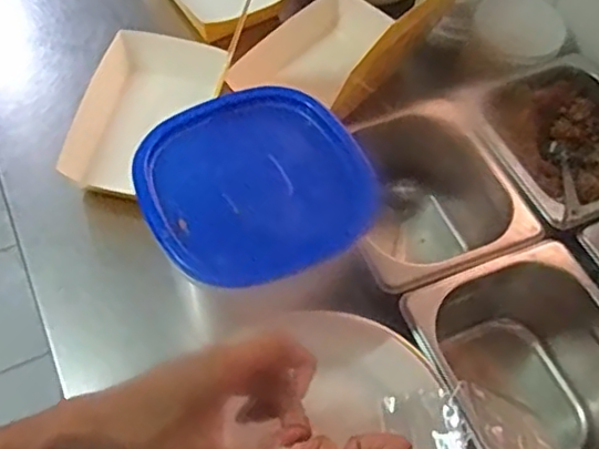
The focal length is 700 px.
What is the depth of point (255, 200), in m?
0.517
